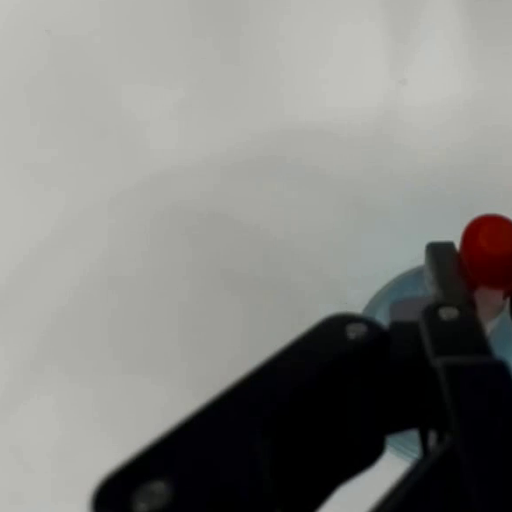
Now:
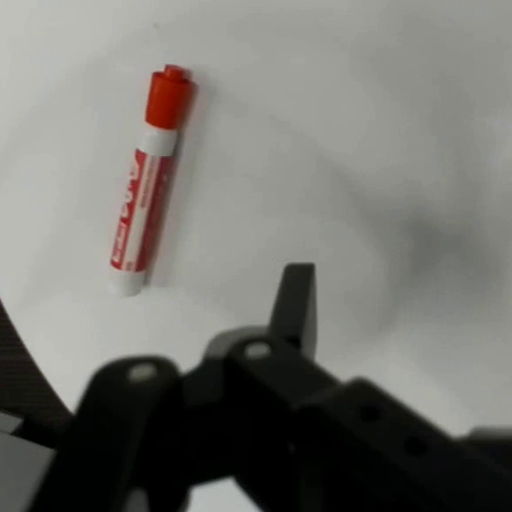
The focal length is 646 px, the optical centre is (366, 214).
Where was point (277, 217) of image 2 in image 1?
[68, 196]
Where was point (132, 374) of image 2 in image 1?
on the gripper
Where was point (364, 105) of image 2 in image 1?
[160, 139]
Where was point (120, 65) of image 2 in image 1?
[2, 46]
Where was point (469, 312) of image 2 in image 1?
[182, 325]
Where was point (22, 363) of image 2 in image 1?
out of view
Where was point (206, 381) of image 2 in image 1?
on the gripper
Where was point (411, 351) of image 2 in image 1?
[128, 341]
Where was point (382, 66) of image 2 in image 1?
[181, 117]
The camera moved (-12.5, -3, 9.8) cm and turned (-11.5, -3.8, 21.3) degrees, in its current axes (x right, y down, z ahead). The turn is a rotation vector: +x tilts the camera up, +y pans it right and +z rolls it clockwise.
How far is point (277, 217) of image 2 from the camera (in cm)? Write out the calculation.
In image 1: (68, 196)
Lens distortion: small
Without the rotation = (68, 196) rotated by (11.5, 3.8, -21.3) degrees = (105, 170)
Disparity in x = 105 − 277 = -172 px
Pixels from centre = 105 − 366 = -261 px
Depth = (focal length × move right − pixels from centre × move ahead) / disparity = (646 × (-12.5) − (-261) × 9.8) / (-172) = (-8075 − (-2557.8)) / (-172) = -5517.2 / (-172) = 32.1 cm
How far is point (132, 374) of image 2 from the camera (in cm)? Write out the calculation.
In image 1: it moves with the camera, so can't triangulate
Depth ≈ 10.6 cm
